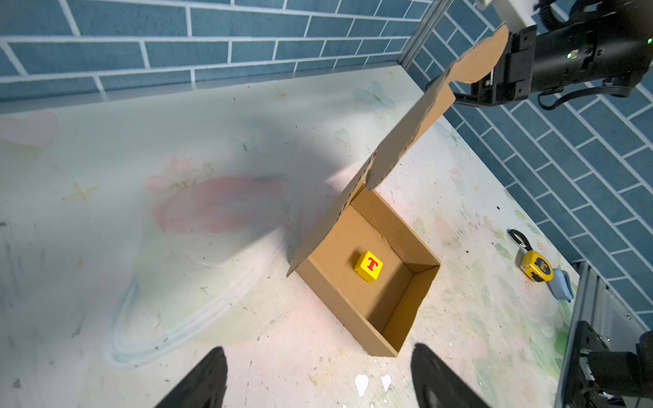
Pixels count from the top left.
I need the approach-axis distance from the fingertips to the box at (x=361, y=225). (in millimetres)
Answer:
Roughly 269mm.
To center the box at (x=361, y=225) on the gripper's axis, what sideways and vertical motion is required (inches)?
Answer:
It's 3.0in right and 3.3in down.
